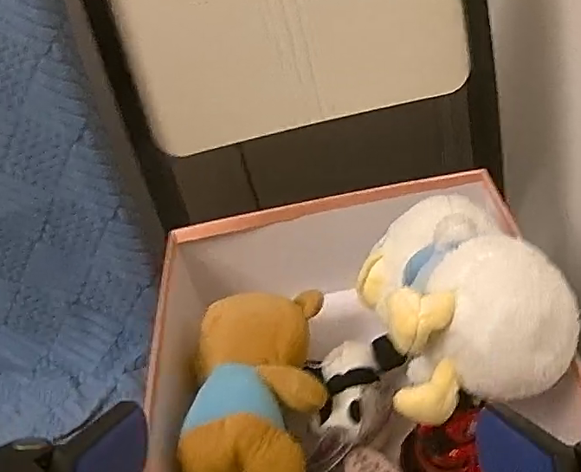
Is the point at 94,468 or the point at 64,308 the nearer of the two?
the point at 94,468

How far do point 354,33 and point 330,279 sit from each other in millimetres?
243

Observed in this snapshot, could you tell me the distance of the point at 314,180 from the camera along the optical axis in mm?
1036

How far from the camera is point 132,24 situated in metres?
0.504

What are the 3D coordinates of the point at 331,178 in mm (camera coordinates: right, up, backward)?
(67, 94, -1039)

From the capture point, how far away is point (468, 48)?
53.4 cm

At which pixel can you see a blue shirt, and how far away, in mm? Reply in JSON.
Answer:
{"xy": [254, 403], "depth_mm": 415}

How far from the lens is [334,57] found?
534 mm

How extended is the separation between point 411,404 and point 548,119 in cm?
46.1

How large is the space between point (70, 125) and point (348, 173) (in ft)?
1.935

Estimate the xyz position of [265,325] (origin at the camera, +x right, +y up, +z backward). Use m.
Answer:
(-0.020, -0.070, -0.493)

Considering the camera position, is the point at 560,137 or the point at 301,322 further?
the point at 560,137

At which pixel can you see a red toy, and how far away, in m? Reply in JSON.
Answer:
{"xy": [441, 451], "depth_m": 0.394}

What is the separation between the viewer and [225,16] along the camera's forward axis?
20.01 inches

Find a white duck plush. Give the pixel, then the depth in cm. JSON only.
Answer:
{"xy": [493, 312], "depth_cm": 31.1}

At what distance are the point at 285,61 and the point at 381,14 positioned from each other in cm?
9.2

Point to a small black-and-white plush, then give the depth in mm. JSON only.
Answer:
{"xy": [349, 395], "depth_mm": 437}

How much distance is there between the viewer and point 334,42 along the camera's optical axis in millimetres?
527

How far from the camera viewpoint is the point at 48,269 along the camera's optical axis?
61.3 centimetres

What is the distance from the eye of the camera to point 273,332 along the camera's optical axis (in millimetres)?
487

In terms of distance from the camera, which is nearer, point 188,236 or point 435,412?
point 435,412
